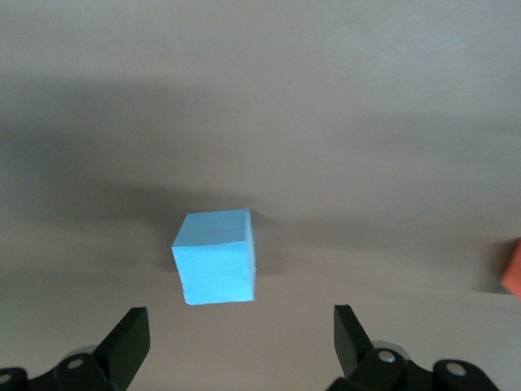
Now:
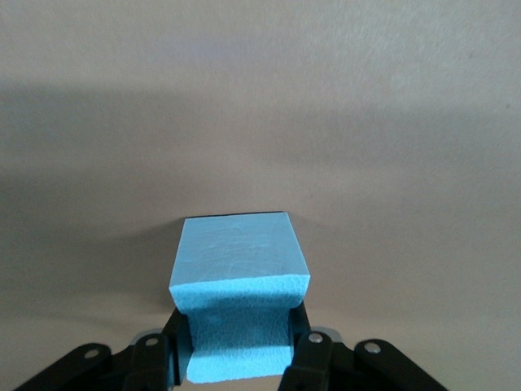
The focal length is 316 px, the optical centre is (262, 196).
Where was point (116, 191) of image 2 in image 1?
[140, 179]
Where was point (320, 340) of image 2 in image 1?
on the gripper
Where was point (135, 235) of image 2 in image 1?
[150, 207]
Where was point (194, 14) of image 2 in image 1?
[189, 79]
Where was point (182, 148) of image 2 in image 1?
[181, 156]
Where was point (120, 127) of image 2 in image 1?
[144, 141]
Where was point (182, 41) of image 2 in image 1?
[182, 94]
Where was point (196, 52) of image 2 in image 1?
[190, 100]
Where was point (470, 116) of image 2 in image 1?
[364, 144]
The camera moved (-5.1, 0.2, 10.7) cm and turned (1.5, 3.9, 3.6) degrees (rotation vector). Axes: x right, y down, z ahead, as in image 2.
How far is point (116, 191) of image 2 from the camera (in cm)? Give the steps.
In image 1: (140, 179)
Lens distortion: small
Corrected for the turn = (140, 179) rotated by (-1.5, -3.9, -3.6) degrees = (114, 196)
Parallax in y = 196 − 191 = 5 px, too small to triangulate
Estimated depth ≈ 17.8 cm
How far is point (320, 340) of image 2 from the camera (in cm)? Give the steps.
In image 1: it moves with the camera, so can't triangulate
Estimated depth ≈ 11.3 cm
